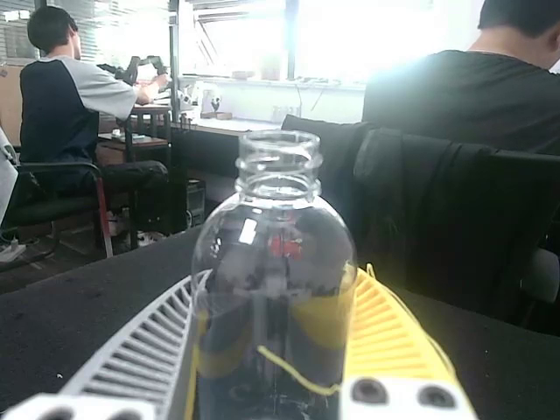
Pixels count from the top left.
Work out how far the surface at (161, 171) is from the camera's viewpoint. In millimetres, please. 1577 mm
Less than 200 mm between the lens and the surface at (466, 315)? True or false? False
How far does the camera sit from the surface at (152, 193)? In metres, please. 1.698 m
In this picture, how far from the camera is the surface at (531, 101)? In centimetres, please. 58.8 cm
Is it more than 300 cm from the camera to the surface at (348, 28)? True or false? False
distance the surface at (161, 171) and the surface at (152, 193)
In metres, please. 0.163 m
